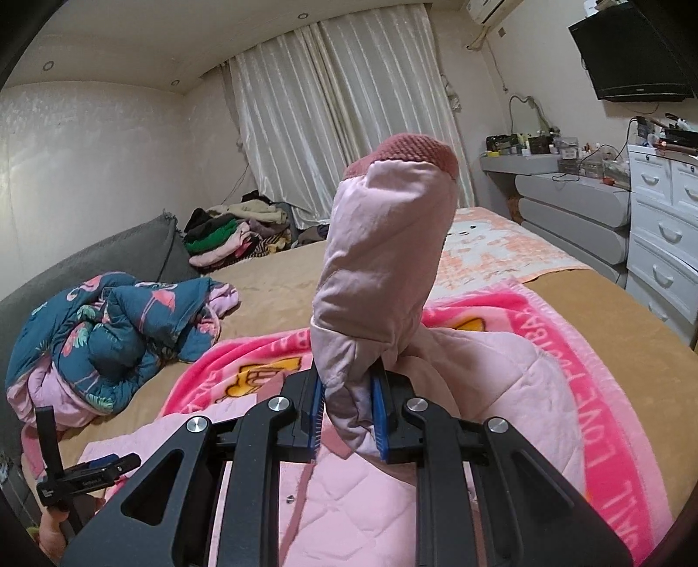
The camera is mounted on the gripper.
pixel (493, 182) depth estimate ... 2.4 metres.
depth reading for pixel (275, 147) ... 2.4 metres.
distance from camera to pixel (389, 285) ... 0.1 metres.
pixel (119, 238) observed depth ... 1.4 metres.
real distance pixel (542, 124) to pixel (174, 183) ... 3.4 metres.
